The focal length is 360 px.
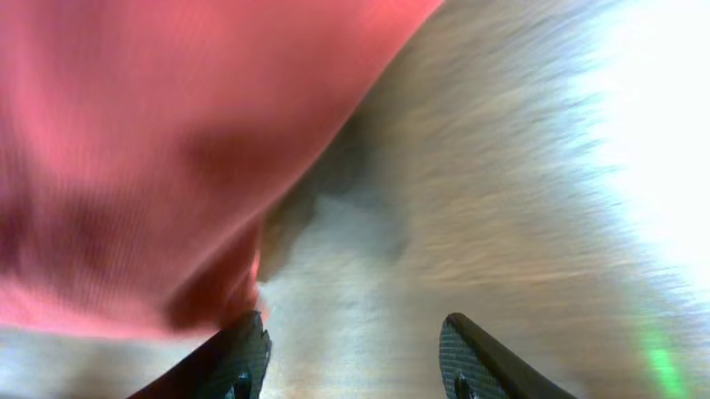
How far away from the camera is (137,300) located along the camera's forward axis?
0.381 feet

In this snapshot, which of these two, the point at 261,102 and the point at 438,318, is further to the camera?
the point at 438,318

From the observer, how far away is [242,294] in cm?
12.6

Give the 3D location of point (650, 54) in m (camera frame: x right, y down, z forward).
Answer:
(0.053, -0.026, 0.064)

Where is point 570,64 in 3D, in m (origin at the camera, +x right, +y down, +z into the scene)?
(0.041, -0.025, 0.067)

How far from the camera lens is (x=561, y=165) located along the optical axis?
8.2 cm

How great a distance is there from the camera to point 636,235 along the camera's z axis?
0.303 ft

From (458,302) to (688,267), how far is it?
63 millimetres

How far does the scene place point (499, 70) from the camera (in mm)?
69

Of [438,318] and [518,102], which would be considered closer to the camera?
[518,102]

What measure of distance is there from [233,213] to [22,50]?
5.8cm

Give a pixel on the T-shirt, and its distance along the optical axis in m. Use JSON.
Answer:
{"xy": [168, 133], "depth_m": 0.086}

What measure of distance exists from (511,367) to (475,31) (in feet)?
0.20

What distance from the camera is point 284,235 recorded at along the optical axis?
0.372ft

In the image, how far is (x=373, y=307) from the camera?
134 mm

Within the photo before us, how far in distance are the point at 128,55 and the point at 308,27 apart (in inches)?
1.60

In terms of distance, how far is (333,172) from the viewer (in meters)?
0.09

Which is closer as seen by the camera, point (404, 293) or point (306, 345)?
point (404, 293)
